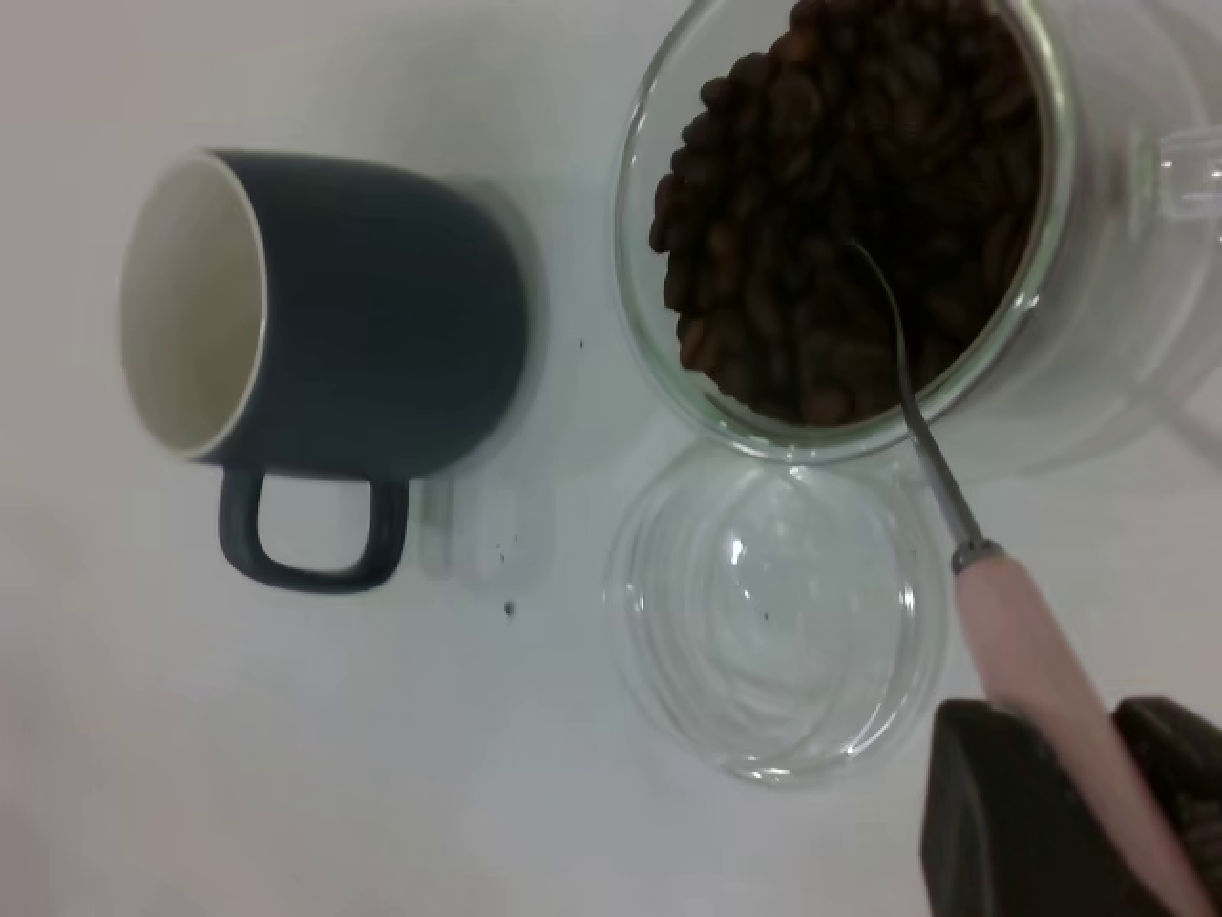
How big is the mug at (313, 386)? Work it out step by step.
Actual span ≈ 12.1 cm
Edge pixels: (289, 587), (342, 161)
Apparent span = sqrt((342 - 289)^2 + (587 - 161)^2) = 429 px
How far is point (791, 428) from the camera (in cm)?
20.6
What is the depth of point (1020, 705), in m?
0.128
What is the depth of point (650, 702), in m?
0.324
